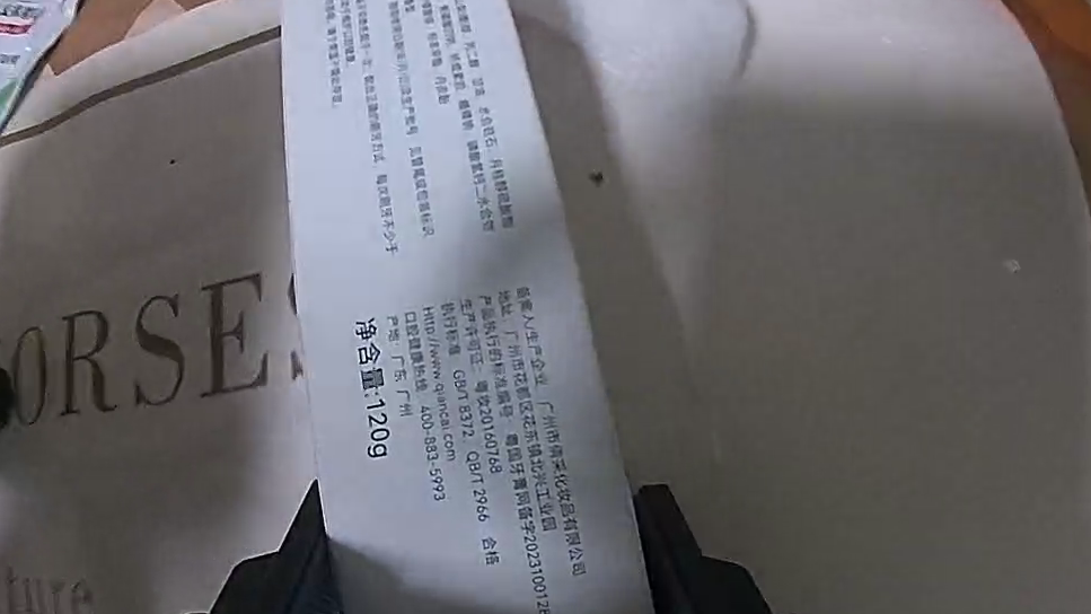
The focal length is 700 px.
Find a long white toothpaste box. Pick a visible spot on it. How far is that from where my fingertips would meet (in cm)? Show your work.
Where the fingertips would meet: pixel (495, 515), depth ≈ 12.9 cm
Long white toothpaste box: pixel (472, 480), depth ≈ 9.7 cm
Ahead = object depth − fingertip depth = 9.7 − 12.9 = -3.2 cm
Right of the fingertips ≈ -0.4 cm
Down from the fingertips ≈ -1.4 cm
Total distance = √(ahead² + right² + down²) = √((-3.2)² + (-0.4)² + (-1.4)²) = 3.5 cm
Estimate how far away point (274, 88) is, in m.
0.161
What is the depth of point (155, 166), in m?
0.164
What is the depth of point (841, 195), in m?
0.124
